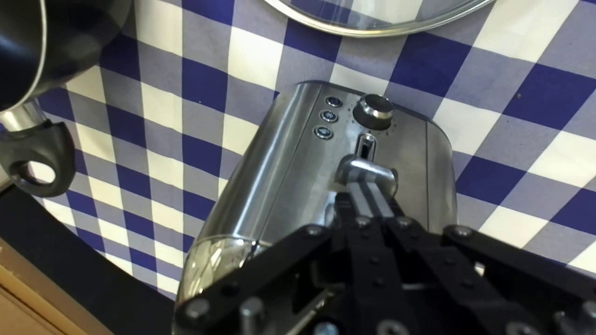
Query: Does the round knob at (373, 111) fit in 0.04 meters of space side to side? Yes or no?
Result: yes
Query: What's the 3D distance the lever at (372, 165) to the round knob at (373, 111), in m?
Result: 0.057 meters
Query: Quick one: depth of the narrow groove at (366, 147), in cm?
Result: 21.6 centimeters
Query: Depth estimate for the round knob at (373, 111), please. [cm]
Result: 22.7 centimeters
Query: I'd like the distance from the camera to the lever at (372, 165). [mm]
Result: 185 millimeters
